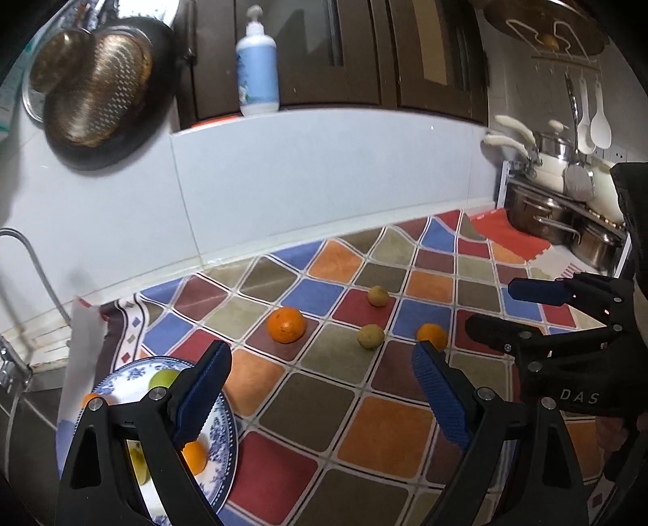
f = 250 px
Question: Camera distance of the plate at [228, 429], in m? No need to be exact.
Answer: Looks like 0.17 m.

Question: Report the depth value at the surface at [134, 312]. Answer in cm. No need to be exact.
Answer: About 31 cm from the camera.

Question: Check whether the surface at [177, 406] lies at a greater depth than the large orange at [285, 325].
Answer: No

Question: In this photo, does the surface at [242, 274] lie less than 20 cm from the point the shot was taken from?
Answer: No

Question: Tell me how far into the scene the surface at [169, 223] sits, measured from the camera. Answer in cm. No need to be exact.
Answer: Approximately 31 cm.

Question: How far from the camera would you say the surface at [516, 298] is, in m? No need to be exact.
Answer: Its depth is about 0.16 m.

